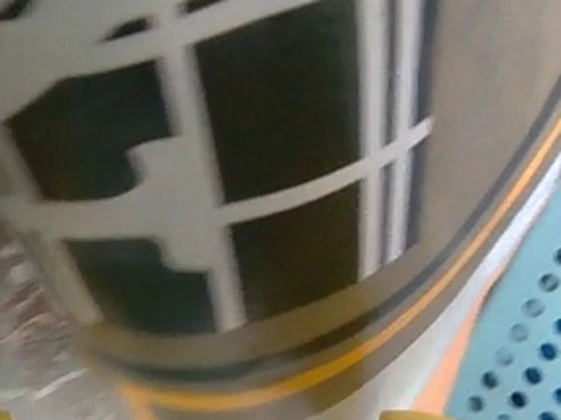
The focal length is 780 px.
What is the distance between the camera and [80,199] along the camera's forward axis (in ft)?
0.20

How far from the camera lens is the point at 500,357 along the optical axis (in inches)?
16.17

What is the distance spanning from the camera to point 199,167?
59 millimetres

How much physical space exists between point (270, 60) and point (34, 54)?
0.02m

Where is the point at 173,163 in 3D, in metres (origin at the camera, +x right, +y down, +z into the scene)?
(-0.008, -0.004, 0.058)

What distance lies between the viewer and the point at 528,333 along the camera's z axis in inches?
15.88

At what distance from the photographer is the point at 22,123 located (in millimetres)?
53

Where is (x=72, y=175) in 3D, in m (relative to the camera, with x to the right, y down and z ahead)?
(-0.016, -0.003, 0.057)

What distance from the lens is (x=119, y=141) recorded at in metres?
0.06

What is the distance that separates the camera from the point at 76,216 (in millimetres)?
61

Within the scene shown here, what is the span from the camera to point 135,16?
0.157 ft

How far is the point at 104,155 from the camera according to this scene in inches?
2.20

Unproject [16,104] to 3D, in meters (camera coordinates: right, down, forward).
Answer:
(-0.018, -0.007, 0.052)
